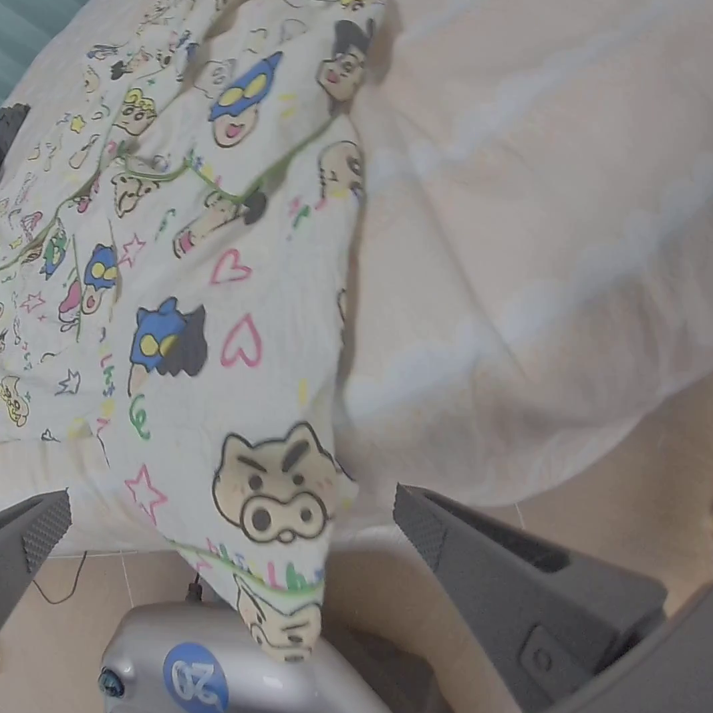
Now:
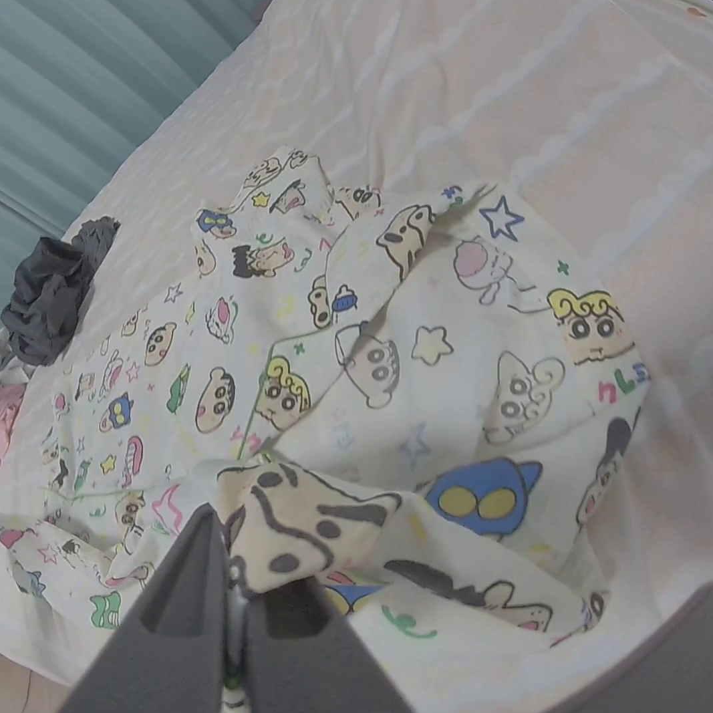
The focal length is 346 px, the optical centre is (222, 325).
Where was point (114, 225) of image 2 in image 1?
[25, 109]
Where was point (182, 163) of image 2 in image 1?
[89, 40]
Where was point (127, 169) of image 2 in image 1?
[43, 58]
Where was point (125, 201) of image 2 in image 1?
[38, 86]
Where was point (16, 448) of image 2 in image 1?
out of view
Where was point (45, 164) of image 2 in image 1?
out of view
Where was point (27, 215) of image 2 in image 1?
out of view
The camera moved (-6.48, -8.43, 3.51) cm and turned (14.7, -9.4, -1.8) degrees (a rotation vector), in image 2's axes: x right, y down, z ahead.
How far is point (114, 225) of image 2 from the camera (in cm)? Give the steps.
In image 1: (25, 109)
Lens distortion: too large to triangulate
Depth ~ 79.6 cm
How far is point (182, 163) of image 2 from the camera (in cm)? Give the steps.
In image 1: (89, 40)
Lens distortion: too large to triangulate
Depth ~ 68.7 cm
